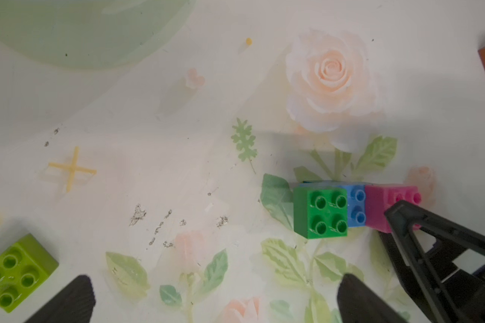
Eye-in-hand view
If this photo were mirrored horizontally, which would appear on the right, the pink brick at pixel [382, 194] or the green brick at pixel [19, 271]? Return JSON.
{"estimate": "the green brick"}

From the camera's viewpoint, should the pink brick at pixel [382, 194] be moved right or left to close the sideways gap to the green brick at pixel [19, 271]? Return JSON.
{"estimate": "left"}

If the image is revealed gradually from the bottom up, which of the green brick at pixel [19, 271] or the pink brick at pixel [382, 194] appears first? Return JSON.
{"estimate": "the green brick"}

